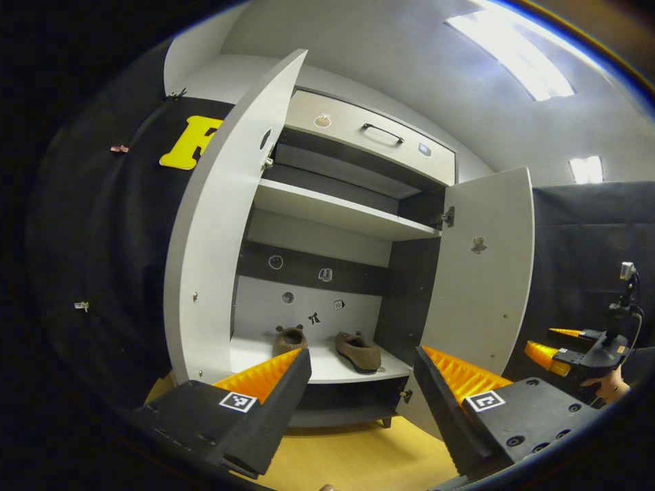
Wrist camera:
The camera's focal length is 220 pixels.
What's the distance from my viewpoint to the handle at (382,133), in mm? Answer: 499
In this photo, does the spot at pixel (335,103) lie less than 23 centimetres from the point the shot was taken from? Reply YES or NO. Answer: NO
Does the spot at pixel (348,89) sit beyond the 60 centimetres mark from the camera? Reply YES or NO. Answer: YES
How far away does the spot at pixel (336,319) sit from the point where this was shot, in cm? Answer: 71.1
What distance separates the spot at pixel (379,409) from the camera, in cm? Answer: 48.4
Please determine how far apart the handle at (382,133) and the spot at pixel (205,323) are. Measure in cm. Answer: 59.7
